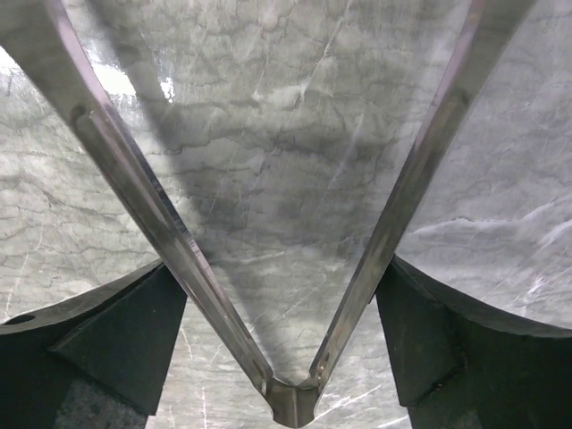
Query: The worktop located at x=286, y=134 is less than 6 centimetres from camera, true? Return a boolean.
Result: false
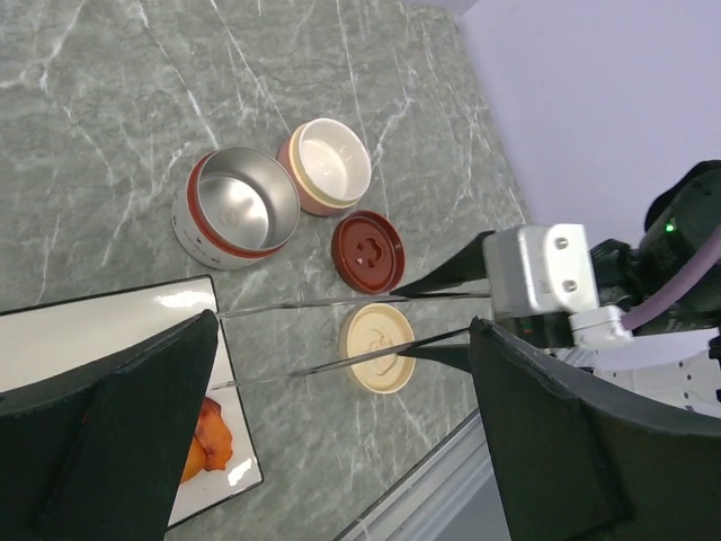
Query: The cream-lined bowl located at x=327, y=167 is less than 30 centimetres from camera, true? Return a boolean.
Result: false
